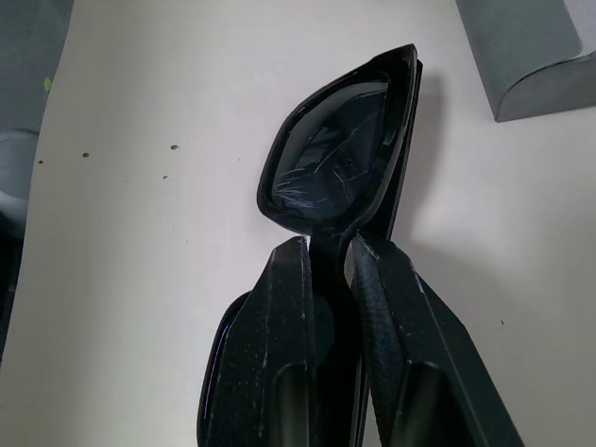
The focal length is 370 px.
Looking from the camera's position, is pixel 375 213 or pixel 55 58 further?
pixel 55 58

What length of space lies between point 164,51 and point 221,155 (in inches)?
2.59

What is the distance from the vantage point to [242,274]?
126 millimetres

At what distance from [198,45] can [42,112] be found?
7.7cm

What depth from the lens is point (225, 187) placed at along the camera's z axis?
0.452 ft

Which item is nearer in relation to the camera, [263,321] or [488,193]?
[263,321]

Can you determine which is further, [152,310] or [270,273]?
[152,310]

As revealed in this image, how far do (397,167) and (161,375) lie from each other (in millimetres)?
100

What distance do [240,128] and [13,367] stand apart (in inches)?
4.66

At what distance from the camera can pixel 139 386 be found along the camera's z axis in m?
0.120

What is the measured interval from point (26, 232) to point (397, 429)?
152 mm

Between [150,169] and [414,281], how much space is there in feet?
0.373

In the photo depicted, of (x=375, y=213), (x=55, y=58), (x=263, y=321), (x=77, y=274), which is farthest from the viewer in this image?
(x=55, y=58)

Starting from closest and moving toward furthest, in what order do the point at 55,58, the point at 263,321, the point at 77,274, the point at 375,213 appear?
the point at 263,321, the point at 375,213, the point at 77,274, the point at 55,58

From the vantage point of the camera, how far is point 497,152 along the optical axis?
0.126m

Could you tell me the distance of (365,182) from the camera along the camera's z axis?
0.341ft

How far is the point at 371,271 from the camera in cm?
8.0

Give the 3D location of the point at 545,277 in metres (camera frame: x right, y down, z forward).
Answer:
(0.075, 0.016, 0.112)

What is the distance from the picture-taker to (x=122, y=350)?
0.125 m

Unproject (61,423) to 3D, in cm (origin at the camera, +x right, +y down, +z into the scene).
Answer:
(-7.8, 6.6, 11.9)

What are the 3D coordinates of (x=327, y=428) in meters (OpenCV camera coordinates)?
(0.006, 0.042, 0.076)

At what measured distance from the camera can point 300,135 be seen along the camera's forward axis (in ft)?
0.404

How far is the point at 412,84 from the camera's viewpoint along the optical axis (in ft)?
0.374
